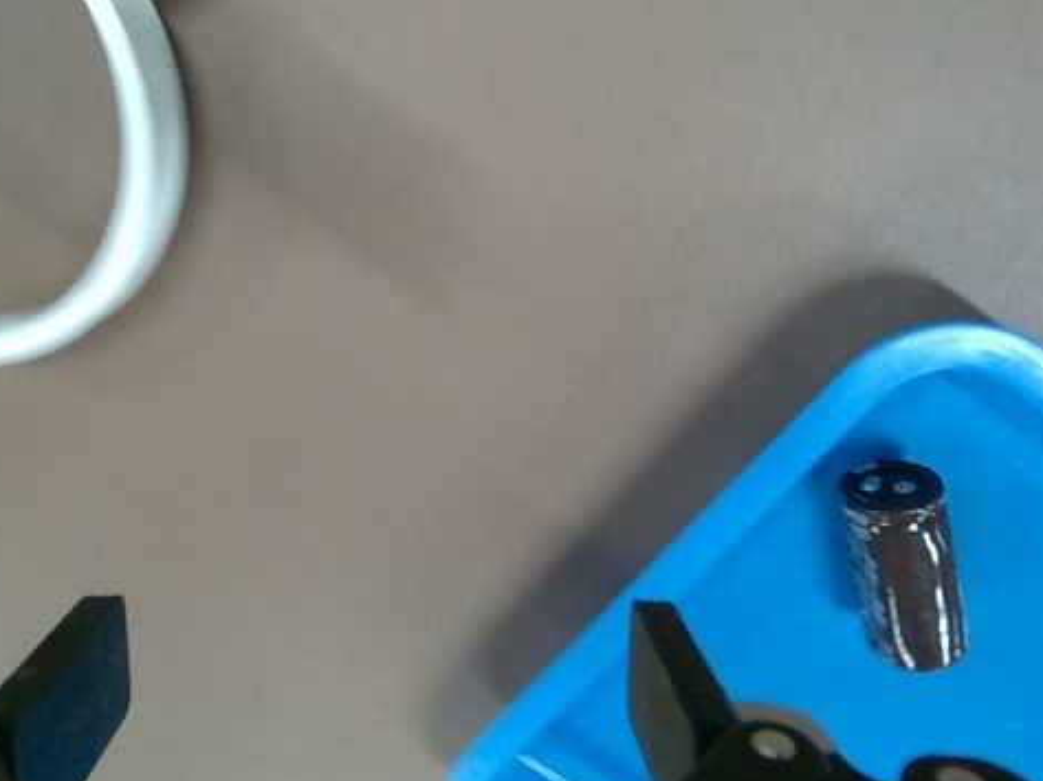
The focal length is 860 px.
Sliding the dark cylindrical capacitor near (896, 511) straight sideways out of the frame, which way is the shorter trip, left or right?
right
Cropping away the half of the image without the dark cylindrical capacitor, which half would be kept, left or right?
right
